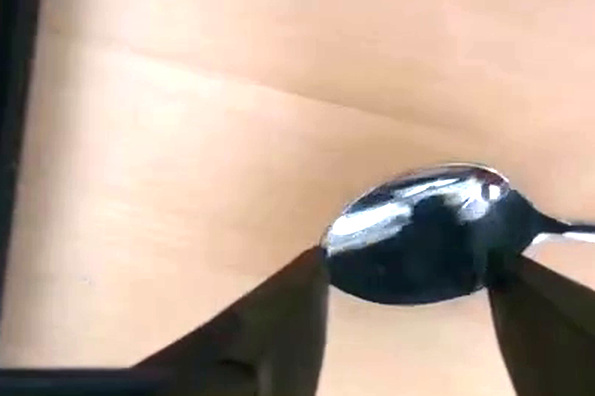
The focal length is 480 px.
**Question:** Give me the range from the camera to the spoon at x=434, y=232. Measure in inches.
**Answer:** 4 in

